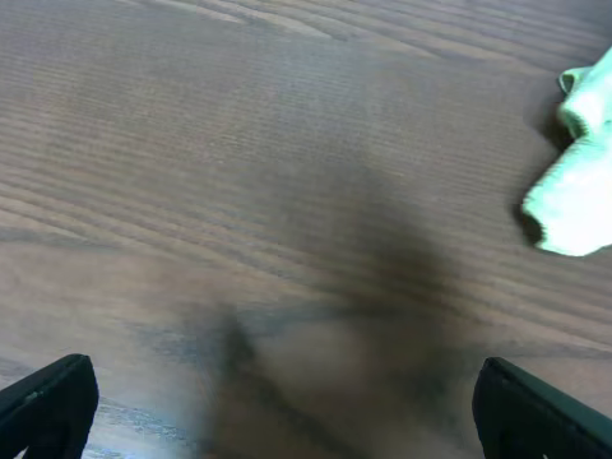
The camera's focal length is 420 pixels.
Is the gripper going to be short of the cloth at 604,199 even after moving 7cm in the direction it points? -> Yes
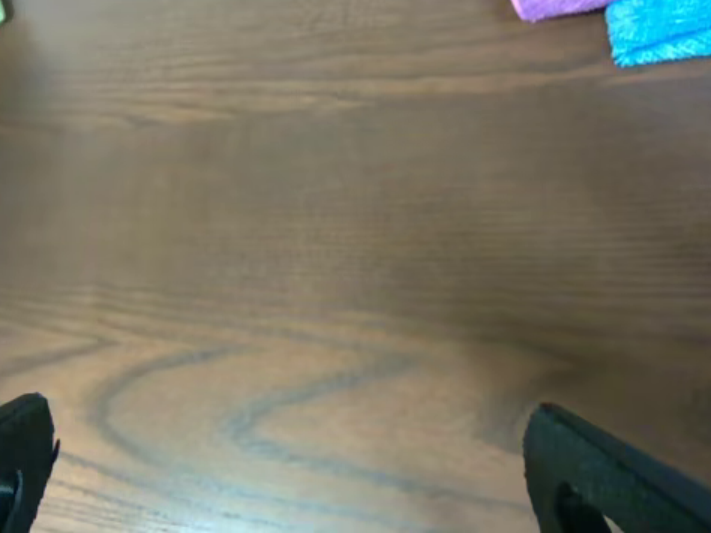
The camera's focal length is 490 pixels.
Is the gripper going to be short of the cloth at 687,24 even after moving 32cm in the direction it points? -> No
